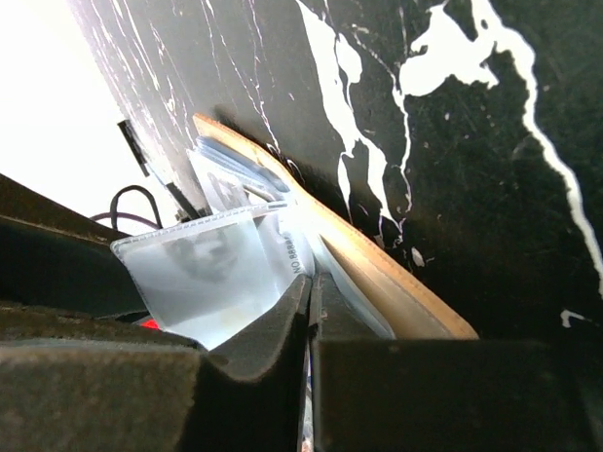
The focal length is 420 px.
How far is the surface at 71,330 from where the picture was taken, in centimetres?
11.6
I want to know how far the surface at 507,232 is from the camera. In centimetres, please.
6.4
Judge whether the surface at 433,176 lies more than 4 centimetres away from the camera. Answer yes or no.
yes
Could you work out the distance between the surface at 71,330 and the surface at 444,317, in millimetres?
96
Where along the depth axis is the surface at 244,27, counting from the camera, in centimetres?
11.3
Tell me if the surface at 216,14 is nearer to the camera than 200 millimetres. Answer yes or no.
yes
